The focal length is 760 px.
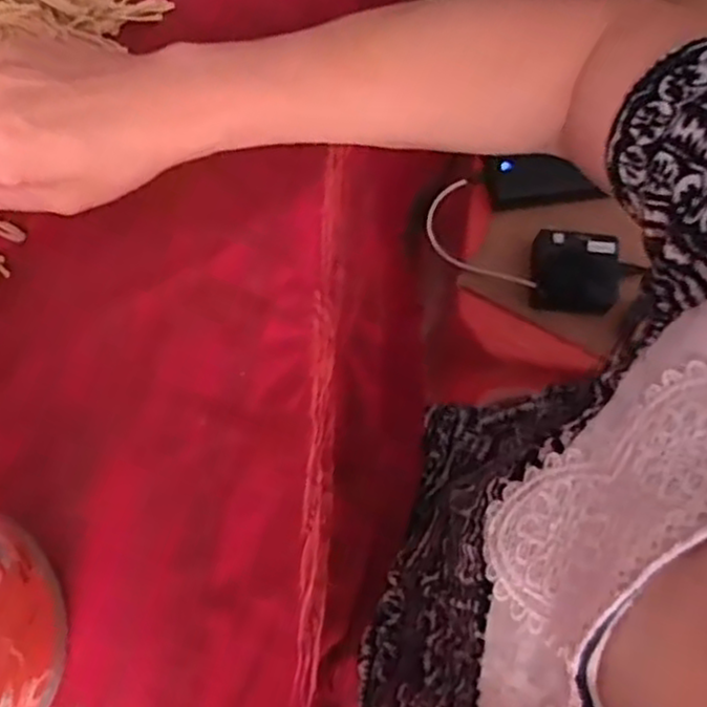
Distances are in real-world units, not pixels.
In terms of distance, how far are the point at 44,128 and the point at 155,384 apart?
132mm

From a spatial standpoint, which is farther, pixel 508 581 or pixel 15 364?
pixel 15 364

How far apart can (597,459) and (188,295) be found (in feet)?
0.71

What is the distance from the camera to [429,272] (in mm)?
756

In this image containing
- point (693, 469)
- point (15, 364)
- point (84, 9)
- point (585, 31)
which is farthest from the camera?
point (84, 9)

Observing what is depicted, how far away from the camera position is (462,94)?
1.190 feet

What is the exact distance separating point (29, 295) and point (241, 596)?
0.625 feet

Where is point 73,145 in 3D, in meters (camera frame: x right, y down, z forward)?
(-0.121, -0.090, 0.327)

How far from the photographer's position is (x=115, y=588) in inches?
14.22

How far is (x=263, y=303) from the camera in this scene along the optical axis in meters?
0.40

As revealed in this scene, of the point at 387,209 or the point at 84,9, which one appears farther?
the point at 387,209

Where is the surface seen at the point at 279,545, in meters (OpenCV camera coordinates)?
(-0.036, 0.094, 0.373)

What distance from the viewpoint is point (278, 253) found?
0.41 m

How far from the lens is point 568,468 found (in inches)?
12.08

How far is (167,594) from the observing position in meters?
0.36

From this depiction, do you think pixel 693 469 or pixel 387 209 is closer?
pixel 693 469

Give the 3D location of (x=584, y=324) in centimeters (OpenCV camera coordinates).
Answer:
(22.8, -2.8, 74.9)

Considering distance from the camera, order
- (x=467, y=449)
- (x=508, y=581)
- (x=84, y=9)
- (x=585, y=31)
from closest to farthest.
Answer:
(x=508, y=581)
(x=585, y=31)
(x=84, y=9)
(x=467, y=449)

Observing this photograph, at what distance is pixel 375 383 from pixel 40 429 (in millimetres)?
270

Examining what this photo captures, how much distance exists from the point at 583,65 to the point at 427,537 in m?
0.28

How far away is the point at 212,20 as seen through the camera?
447 millimetres

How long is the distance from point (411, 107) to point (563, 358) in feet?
1.45

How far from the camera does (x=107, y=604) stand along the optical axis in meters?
0.36
